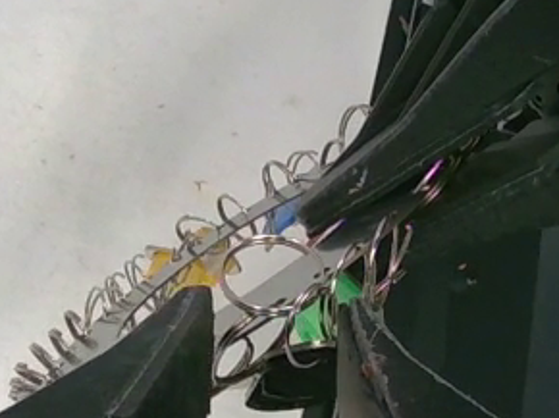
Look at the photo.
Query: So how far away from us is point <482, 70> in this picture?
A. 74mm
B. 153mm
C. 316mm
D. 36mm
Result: B
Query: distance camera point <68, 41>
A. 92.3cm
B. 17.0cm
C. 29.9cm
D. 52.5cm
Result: D
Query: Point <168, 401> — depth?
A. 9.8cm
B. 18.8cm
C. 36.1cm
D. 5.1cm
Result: A
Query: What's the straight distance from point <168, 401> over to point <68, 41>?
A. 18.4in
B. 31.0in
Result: A
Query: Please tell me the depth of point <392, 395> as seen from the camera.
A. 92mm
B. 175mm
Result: A
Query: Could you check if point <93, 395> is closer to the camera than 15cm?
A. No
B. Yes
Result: B
